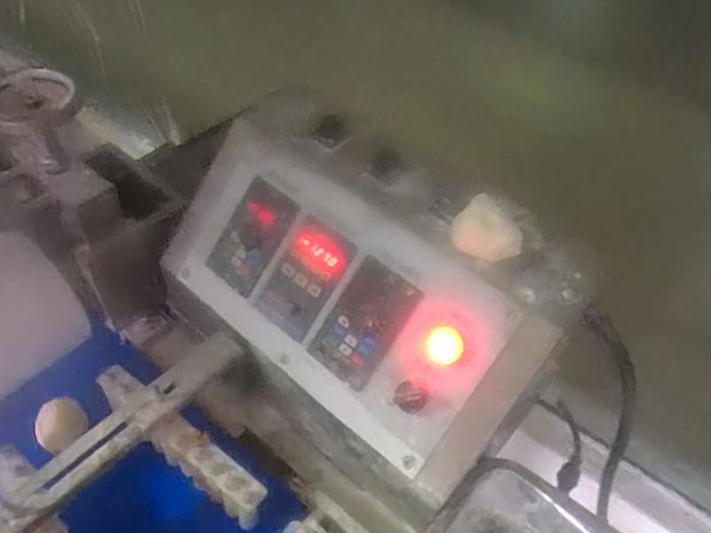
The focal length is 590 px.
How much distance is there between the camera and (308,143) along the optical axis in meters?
0.555

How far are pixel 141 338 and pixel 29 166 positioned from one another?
22.4 centimetres

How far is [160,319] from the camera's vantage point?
0.670 metres

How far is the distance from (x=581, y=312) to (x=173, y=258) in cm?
38.6

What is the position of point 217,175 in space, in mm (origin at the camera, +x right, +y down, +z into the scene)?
(-133, -88, 574)

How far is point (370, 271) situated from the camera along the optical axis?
19.52 inches

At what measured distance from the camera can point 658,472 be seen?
1.017m

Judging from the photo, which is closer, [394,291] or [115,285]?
[394,291]

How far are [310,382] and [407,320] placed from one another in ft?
0.352

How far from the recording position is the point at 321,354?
1.664 ft

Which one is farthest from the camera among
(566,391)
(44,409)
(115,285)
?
(566,391)

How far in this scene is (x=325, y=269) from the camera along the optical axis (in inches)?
20.27

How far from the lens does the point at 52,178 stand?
54.9cm

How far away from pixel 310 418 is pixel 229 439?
108 mm

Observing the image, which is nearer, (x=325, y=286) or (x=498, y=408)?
(x=498, y=408)

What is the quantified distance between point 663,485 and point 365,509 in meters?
0.686

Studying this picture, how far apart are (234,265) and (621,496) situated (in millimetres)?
851

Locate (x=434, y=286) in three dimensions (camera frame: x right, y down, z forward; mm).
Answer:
(63, 16, 475)

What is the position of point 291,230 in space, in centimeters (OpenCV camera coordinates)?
(-5.8, -3.2, 53.5)

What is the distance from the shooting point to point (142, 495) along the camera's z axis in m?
0.584

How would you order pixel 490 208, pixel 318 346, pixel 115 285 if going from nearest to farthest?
pixel 490 208 < pixel 318 346 < pixel 115 285

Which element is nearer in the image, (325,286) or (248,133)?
(325,286)

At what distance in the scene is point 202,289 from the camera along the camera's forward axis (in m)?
0.573
